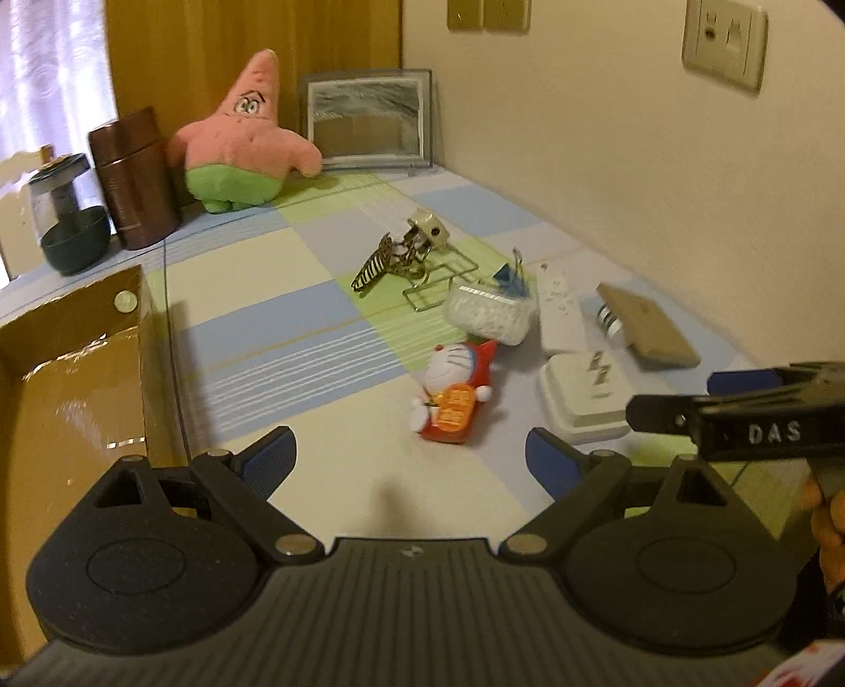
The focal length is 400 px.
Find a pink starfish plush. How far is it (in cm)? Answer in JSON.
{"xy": [238, 158], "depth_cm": 44.9}
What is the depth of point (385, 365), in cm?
29.6
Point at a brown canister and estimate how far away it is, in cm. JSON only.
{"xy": [127, 149], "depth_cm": 37.8}
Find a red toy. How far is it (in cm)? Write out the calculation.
Location: (456, 380)
Edge pixels: (435, 441), (473, 344)
Size in the image = sqrt((473 - 435)**2 + (441 - 344)**2) = 104 px
Physical size ~ 6.5 cm
Distance = focal length * physical size / size in the image = 400 * 6.5 / 104 = 25.0 cm
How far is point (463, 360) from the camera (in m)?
0.24
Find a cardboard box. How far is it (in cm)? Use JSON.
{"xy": [86, 378], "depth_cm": 27.3}
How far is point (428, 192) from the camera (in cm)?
54.7
